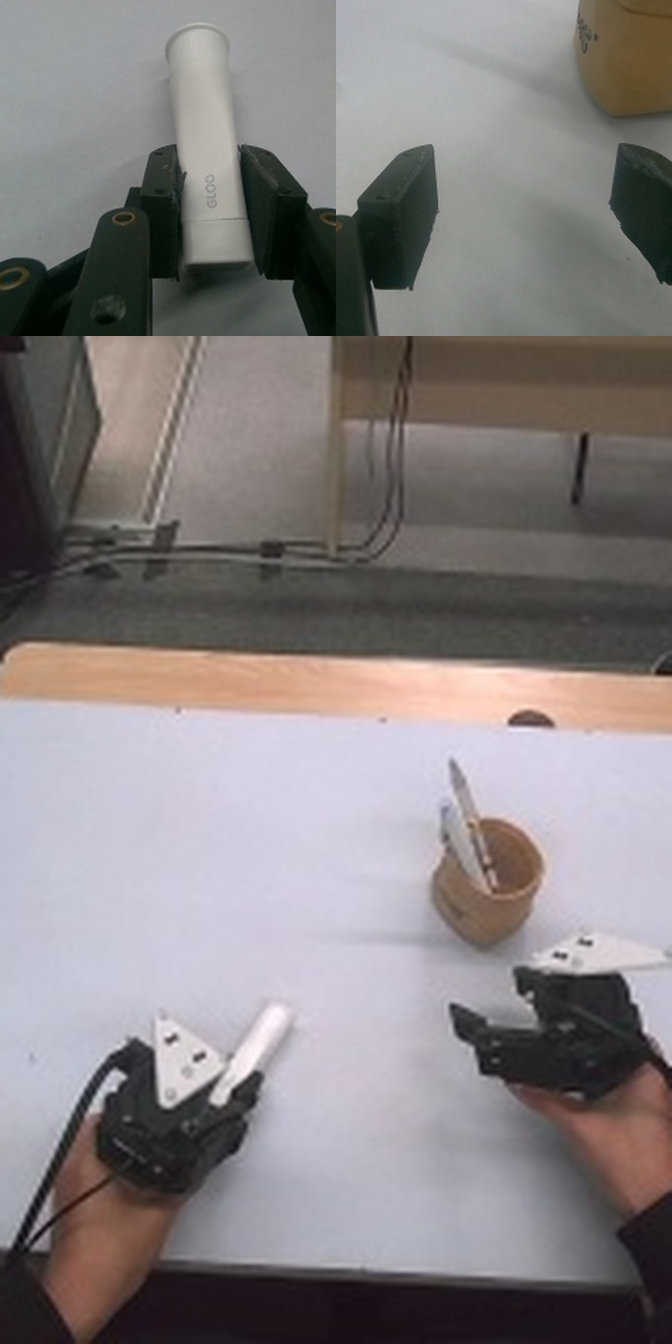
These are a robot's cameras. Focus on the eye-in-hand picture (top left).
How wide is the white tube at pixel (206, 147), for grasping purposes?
1.8 cm
